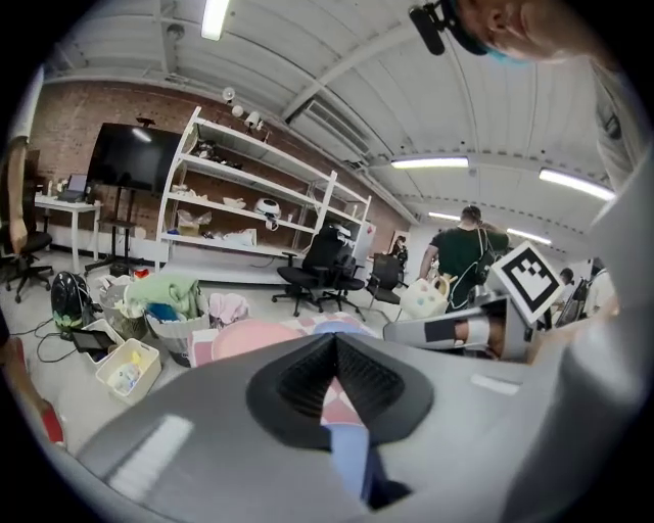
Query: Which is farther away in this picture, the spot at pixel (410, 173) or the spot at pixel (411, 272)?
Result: the spot at pixel (411, 272)
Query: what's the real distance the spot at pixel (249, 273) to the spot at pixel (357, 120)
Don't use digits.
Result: two hundred seventy-three centimetres
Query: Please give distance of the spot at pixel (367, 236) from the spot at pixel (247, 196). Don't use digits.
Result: two hundred thirty-six centimetres
